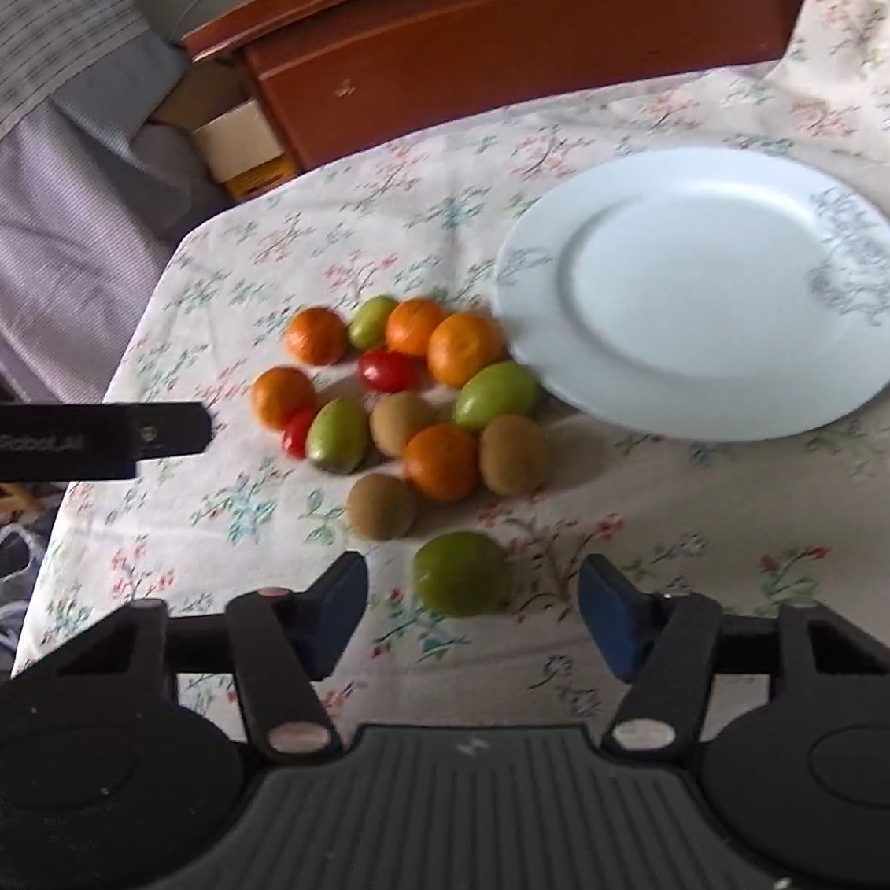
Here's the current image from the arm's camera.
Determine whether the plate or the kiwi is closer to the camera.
kiwi

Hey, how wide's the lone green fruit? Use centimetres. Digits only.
3.3

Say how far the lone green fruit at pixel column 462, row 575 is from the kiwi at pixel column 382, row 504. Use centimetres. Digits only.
4.6

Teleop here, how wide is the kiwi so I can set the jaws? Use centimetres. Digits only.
2.7

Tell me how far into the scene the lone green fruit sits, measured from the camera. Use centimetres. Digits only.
18.3

